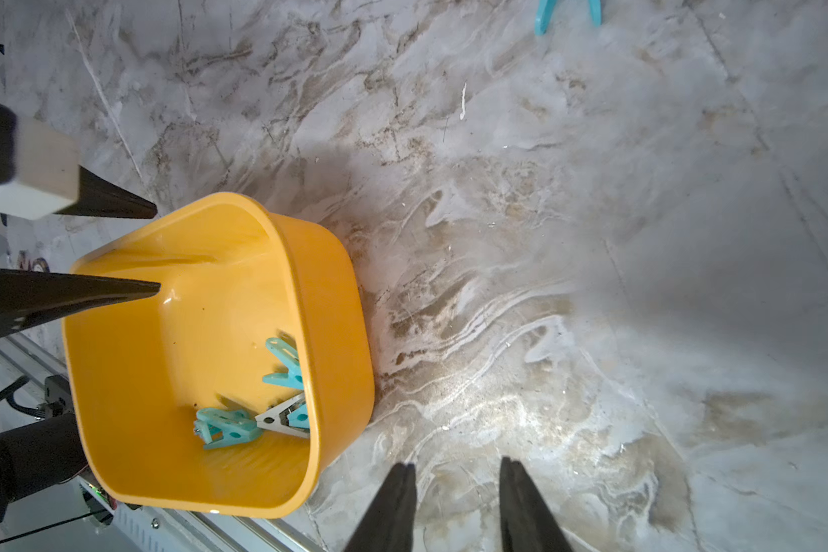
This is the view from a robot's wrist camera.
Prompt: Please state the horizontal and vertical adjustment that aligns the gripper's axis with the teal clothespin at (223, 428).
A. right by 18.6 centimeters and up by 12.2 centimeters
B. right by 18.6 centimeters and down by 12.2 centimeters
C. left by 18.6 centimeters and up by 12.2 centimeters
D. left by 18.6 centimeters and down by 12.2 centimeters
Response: D

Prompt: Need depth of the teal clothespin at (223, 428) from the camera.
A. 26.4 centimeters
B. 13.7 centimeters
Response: A

